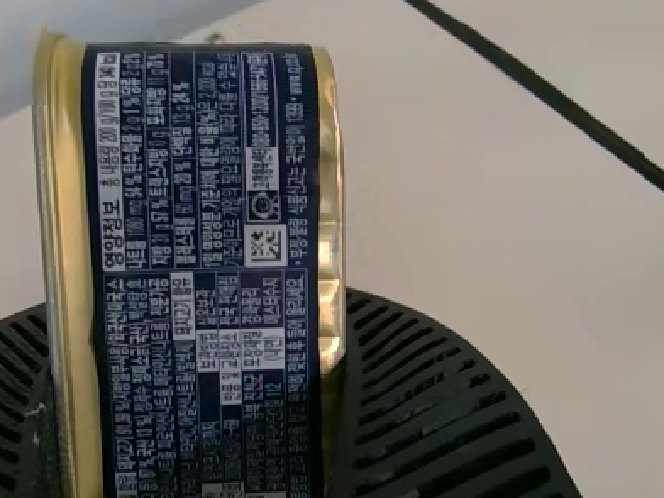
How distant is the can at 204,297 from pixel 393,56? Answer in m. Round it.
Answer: approx 0.44 m
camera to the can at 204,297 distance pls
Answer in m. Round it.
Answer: 0.10 m or so.
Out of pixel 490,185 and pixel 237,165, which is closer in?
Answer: Pixel 237,165, it seems.
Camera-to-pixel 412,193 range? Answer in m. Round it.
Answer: 0.44 m from the camera.
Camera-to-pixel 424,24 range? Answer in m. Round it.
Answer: 0.53 m, roughly.
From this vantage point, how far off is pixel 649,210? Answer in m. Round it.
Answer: The camera is 0.45 m from pixel 649,210.
